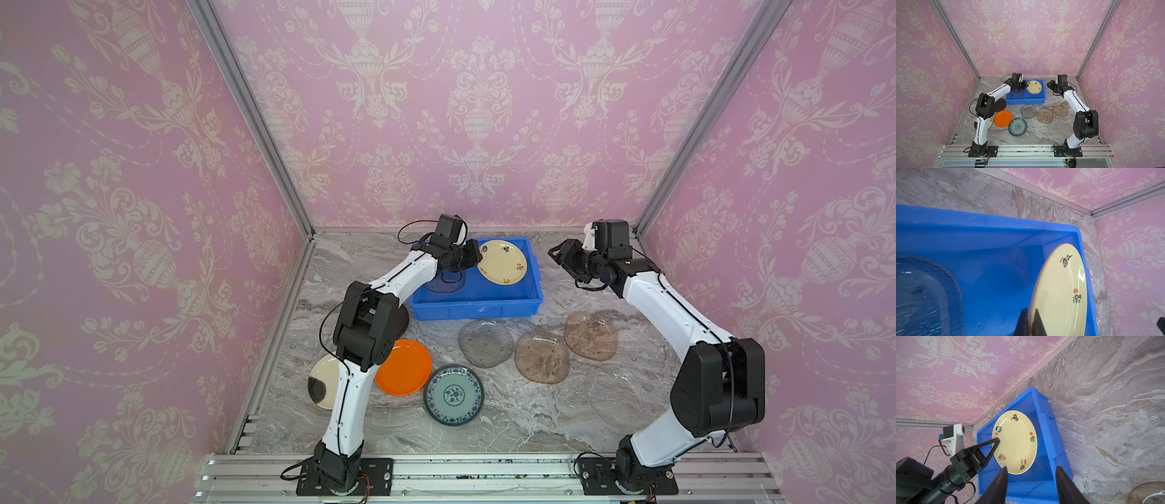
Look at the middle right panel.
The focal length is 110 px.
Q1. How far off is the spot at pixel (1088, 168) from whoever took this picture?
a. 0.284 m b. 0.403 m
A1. a. 0.284 m

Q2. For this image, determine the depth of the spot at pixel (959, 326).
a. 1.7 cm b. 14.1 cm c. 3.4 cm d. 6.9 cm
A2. b. 14.1 cm

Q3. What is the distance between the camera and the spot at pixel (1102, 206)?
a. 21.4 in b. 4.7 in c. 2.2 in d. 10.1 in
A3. a. 21.4 in

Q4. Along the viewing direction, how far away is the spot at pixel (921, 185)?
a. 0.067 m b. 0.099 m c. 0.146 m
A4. c. 0.146 m

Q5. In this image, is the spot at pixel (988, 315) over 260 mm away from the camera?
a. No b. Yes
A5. a. No

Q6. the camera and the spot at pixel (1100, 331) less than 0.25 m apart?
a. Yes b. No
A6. b. No

